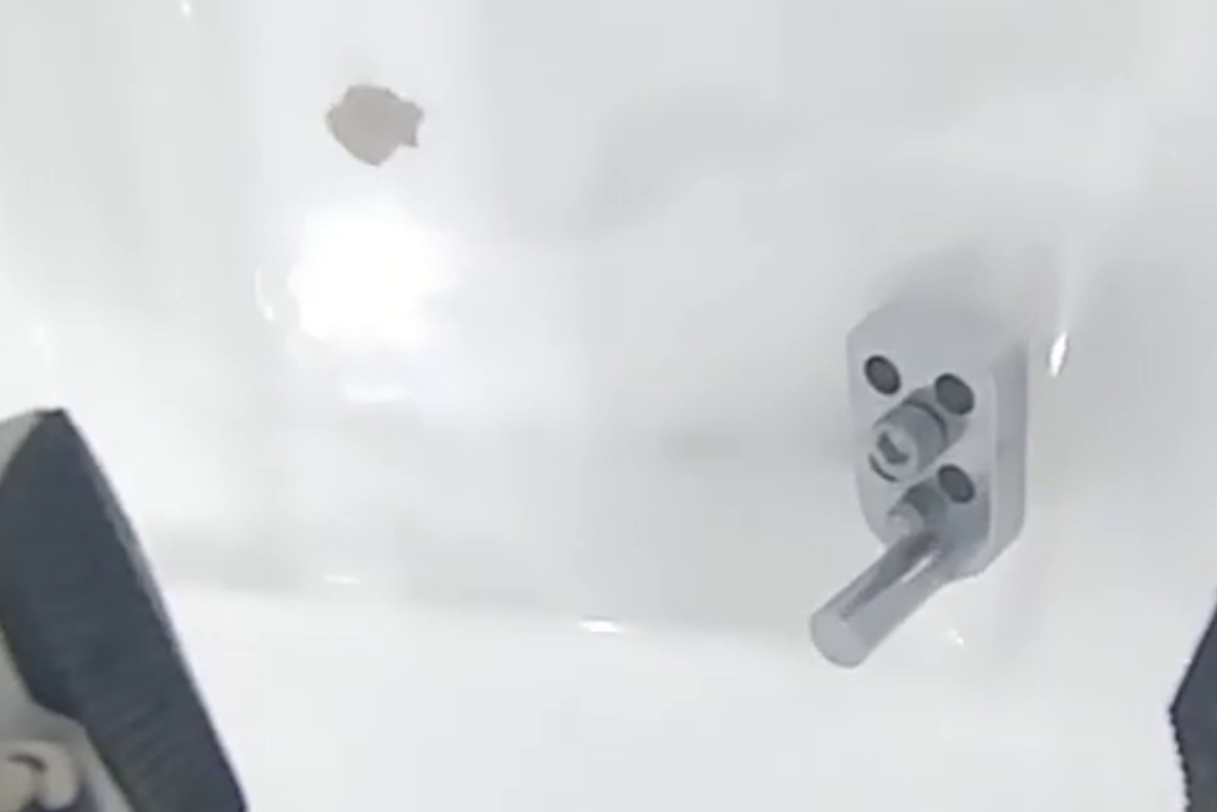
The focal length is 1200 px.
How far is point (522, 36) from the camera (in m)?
0.165
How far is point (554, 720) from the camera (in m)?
0.228
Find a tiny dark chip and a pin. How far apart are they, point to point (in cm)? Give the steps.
Tiny dark chip: pixel (376, 129), depth ≈ 17.4 cm
Pin: pixel (932, 472), depth ≈ 18.7 cm
Gap in the image plane ≈ 9.8 cm
Depth gap = 18.7 − 17.4 = 1.3 cm
Total distance = √(gap in the image plane² + depth gap²) = √(9.8² + 1.3²) = 9.9 cm
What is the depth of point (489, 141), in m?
0.173
